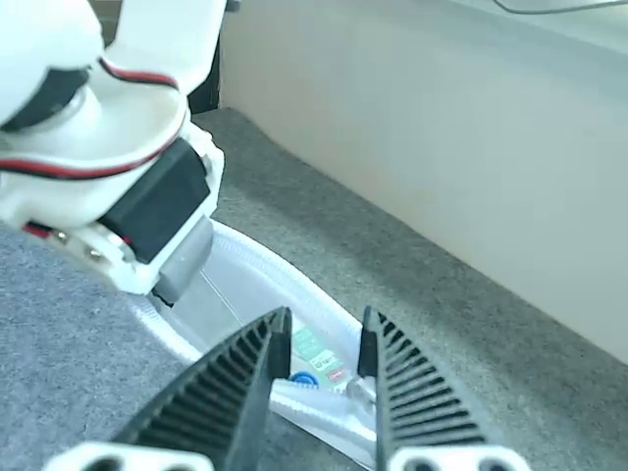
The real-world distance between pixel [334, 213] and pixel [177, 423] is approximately 17.7 inches.
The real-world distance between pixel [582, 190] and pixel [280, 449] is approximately 12.8 inches.
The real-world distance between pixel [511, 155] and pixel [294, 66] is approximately 12.1 inches.
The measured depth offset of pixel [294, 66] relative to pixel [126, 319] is 8.7 inches.
